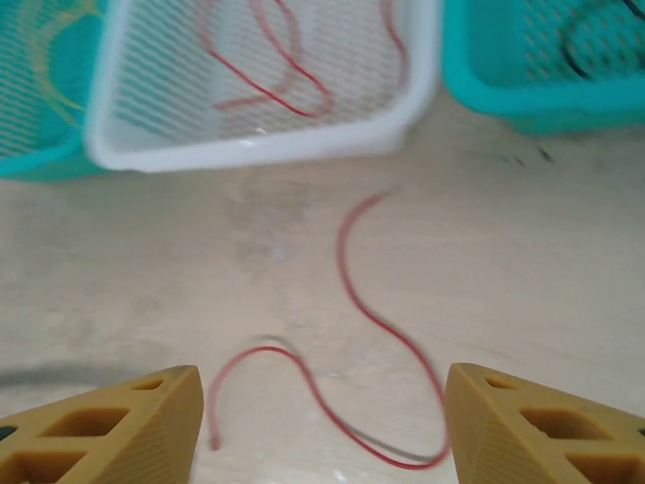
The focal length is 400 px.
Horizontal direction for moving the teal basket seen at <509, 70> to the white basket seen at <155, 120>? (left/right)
Left.
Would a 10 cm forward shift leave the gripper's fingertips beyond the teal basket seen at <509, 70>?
No.
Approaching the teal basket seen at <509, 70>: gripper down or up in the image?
Up.
